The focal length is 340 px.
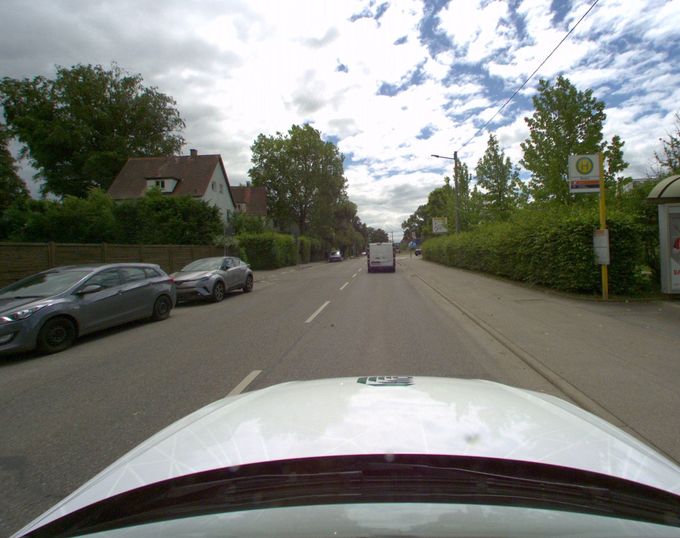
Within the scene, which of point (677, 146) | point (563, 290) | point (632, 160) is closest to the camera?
point (563, 290)

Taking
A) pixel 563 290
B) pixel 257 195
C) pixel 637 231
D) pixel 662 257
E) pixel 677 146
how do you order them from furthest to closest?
pixel 257 195
pixel 677 146
pixel 563 290
pixel 637 231
pixel 662 257

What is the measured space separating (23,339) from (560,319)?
9.15 meters

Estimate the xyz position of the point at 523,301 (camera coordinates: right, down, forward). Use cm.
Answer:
(462, 82, 813)

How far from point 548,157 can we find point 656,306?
7431mm

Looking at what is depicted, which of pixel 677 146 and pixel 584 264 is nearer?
pixel 584 264

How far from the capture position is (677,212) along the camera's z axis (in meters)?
6.77

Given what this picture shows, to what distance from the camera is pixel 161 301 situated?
365 inches

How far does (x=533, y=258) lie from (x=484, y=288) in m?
1.81

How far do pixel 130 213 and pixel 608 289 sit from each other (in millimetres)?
23502

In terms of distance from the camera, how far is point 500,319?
259 inches

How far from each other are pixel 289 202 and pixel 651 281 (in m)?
53.9

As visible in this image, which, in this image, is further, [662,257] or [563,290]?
[563,290]

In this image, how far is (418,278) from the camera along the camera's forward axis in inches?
643

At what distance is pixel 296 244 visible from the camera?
38159 millimetres

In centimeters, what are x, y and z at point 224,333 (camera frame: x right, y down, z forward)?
(-217, 120, 700)

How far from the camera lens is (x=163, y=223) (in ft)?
67.9

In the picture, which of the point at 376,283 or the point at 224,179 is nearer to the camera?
the point at 376,283

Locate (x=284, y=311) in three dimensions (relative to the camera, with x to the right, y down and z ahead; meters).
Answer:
(-1.31, 1.03, 8.84)

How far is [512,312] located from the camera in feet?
23.3

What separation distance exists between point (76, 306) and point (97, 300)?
1.73 ft

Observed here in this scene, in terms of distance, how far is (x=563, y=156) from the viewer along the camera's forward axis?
11554 mm

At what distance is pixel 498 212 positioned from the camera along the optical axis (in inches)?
739
